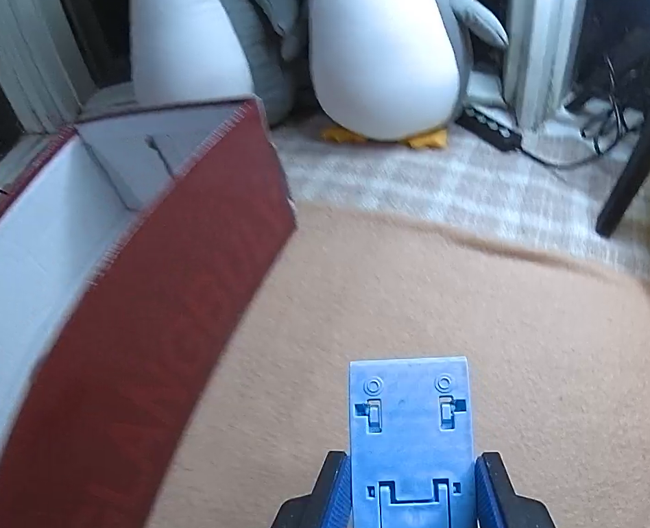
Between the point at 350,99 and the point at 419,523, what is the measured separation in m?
0.288

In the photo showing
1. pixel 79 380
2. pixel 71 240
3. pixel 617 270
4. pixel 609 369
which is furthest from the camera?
pixel 71 240

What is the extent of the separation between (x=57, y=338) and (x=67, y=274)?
21.6 centimetres

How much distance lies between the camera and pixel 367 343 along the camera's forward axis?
22.3cm

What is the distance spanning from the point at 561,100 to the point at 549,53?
5.7cm

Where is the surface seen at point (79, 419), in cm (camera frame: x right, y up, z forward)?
(-10.4, -5.5, 14.5)

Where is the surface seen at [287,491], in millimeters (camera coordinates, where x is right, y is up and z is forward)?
(-21, -105, 180)

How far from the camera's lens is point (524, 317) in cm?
21.3

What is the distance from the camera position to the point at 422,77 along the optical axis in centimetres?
28.3

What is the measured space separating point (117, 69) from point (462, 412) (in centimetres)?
71.1

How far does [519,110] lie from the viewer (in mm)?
331

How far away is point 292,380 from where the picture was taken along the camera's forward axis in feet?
0.715

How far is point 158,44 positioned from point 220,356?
0.918 ft

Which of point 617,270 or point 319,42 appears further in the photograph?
point 319,42

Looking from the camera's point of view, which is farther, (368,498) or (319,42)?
(319,42)

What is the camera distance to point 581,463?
155 millimetres

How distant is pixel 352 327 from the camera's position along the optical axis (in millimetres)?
232

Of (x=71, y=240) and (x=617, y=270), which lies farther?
(x=71, y=240)

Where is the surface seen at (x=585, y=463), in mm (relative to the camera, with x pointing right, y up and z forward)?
(121, -91, 154)

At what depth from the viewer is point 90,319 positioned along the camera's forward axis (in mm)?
148

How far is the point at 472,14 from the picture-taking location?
25.5 cm

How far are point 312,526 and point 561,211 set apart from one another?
0.266m

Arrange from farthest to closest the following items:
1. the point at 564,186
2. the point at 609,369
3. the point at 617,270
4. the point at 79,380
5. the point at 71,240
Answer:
the point at 71,240, the point at 564,186, the point at 617,270, the point at 609,369, the point at 79,380
